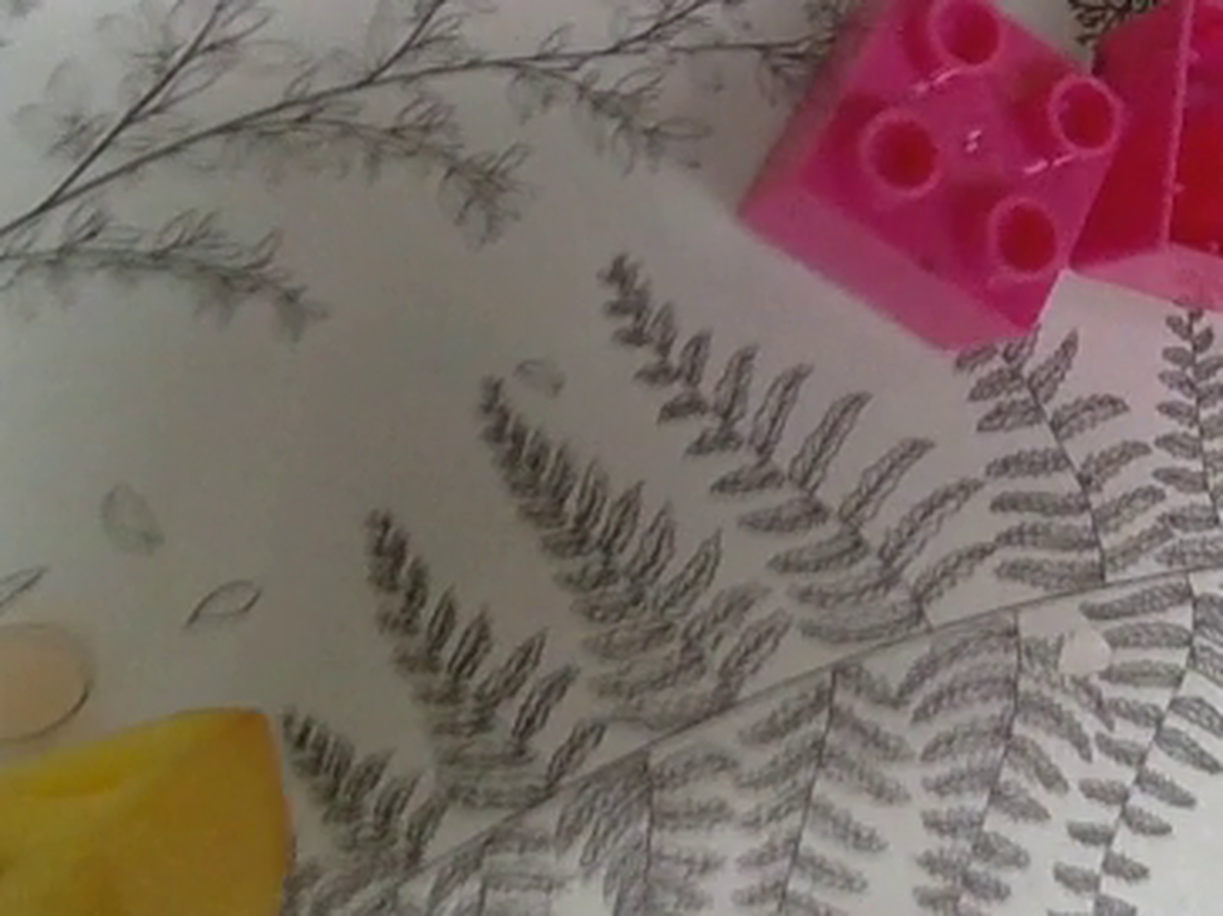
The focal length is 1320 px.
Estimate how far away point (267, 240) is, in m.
0.136
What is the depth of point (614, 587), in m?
0.143
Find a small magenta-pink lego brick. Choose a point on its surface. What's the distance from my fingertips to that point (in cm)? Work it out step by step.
Where the fingertips would meet: at (777, 764), depth ≈ 9.4 cm
Small magenta-pink lego brick: at (938, 163), depth ≈ 13.6 cm
Ahead = object depth - fingertip depth = 13.6 - 9.4 = 4.2 cm
Right of the fingertips ≈ 1.7 cm
Down from the fingertips ≈ -4.7 cm
Distance = √(ahead² + right² + down²) = √(4.2² + 1.7² + (-4.7)²) = 6.5 cm
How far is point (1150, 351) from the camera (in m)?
0.169
